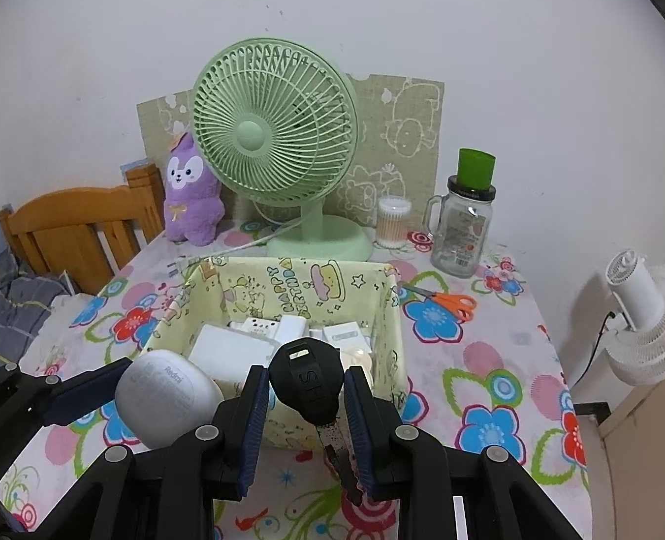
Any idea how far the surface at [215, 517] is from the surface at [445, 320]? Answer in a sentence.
The real-world distance between the surface at [215, 517] and the surface at [445, 320] is approximately 33.6 cm.

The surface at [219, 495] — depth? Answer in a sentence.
In this image, the depth of the surface at [219, 495] is roughly 5.9 cm.

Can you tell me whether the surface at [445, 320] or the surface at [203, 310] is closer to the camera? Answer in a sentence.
From the camera's viewpoint, the closer of the surface at [445, 320] and the surface at [203, 310] is the surface at [203, 310].

